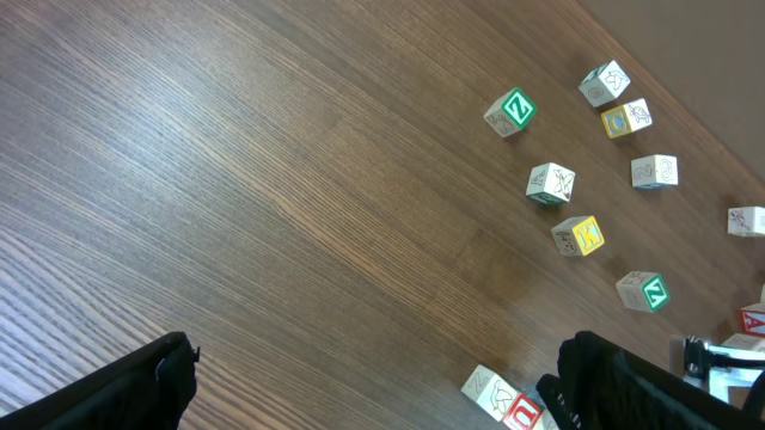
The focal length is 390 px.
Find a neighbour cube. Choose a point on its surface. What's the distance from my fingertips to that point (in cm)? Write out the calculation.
Where the fingertips would meet: pixel (378, 353), depth ~ 9.5 cm
Neighbour cube: pixel (604, 84), depth ~ 39.1 cm
Forward = object depth - fingertip depth = 39.1 - 9.5 = 29.6 cm
Right of the fingertips ~ 22.7 cm
Down from the fingertips ~ -16.8 cm
Distance = sqrt(forward**2 + right**2 + down**2) = sqrt(29.6**2 + 22.7**2 + (-16.8)**2) = 40.9 cm
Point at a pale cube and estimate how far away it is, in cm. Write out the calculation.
Location: (551, 180)
Edge pixels: (529, 178), (572, 189)
Size in pixels = sqrt((572 - 529)**2 + (189 - 178)**2) = 44 px
Physical size ~ 4.0 cm
Distance from the camera = focal length * physical size / size in pixels = 390 * 4.0 / 44 = 35.5 cm
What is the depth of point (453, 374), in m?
0.351
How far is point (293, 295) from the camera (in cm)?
31.8
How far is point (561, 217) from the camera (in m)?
0.397
